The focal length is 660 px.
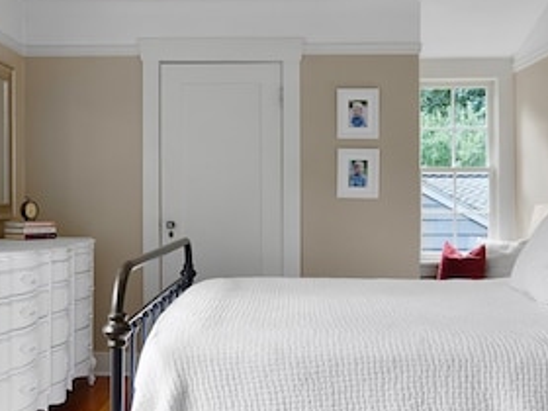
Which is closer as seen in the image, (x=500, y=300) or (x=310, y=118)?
(x=500, y=300)

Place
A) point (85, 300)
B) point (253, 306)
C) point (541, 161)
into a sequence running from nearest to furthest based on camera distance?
point (253, 306), point (85, 300), point (541, 161)

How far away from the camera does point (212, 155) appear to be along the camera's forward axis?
4.18 m

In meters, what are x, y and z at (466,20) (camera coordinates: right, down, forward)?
(1.29, -1.24, 4.38)

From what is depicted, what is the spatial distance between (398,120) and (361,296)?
1.84m

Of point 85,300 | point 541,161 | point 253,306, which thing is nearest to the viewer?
point 253,306

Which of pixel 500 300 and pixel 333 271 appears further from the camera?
pixel 333 271

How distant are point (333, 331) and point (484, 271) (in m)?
2.64

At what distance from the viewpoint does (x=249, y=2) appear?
4.14m

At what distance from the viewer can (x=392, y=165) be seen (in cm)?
413

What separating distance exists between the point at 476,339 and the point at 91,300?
2.54m

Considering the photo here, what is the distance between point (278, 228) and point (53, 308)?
1.49 meters

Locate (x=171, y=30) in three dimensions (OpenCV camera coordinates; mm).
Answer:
(-649, -1111, 4179)

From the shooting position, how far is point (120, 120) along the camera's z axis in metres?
4.20

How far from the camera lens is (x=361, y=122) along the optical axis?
4.13 metres

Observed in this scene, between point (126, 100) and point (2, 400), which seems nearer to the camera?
point (2, 400)

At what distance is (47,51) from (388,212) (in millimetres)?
2385

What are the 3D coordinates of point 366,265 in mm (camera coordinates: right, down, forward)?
(586, 374, 4145)

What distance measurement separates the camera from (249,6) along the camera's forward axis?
4143mm

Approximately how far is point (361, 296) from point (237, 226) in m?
1.72

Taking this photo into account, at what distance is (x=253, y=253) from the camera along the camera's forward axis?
4175mm

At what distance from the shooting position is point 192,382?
6.16ft

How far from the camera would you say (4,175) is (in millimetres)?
3890
